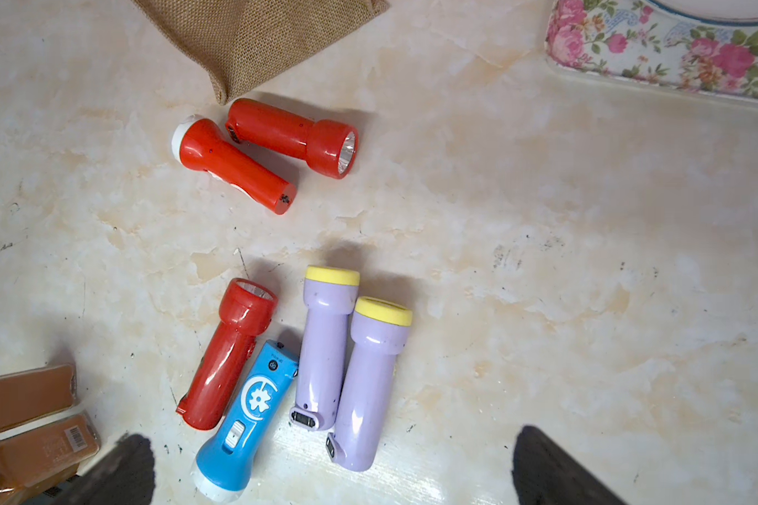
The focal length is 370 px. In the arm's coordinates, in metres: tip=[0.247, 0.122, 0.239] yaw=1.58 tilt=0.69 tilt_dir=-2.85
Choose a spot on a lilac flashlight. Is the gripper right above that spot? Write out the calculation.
Lilac flashlight: pixel (381, 325)
Where the gripper would land: (392, 365)
Error right in the picture ≈ -0.007 m
Error up in the picture ≈ 0.029 m
Picture right, in the arm's axes = (cos(yaw), sin(yaw)) = (cos(1.58), sin(1.58)) = (-0.009, 1.000)
Picture up, in the arm's axes = (-sin(yaw), cos(yaw)) = (-1.000, -0.009)
Move = error right × picture right + error up × picture up = -0.007 × (-0.009, 1.000) + 0.029 × (-1.000, -0.009) = (-0.029, -0.007) m
Goal = tip + move = (0.247, 0.122) + (-0.029, -0.007) = (0.218, 0.115) m
Distance to move = √((-0.029)² + (-0.007)²) = 0.030 m
Lined up (within 0.02 m)? 0.030 ≥ 0.02, so no
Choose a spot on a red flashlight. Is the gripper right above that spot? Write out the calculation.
Red flashlight: pixel (248, 302)
Where the gripper would land: (392, 365)
Error right in the picture ≈ -0.116 m
Error up in the picture ≈ 0.045 m
Picture right, in the arm's axes = (cos(yaw), sin(yaw)) = (cos(1.58), sin(1.58)) = (-0.009, 1.000)
Picture up, in the arm's axes = (-sin(yaw), cos(yaw)) = (-1.000, -0.009)
Move = error right × picture right + error up × picture up = -0.116 × (-0.009, 1.000) + 0.045 × (-1.000, -0.009) = (-0.044, -0.116) m
Goal = tip + move = (0.247, 0.122) + (-0.044, -0.116) = (0.203, 0.006) m
Distance to move = √((-0.044)² + (-0.116)²) = 0.124 m
Lined up (within 0.02 m)? 0.124 ≥ 0.02, so no
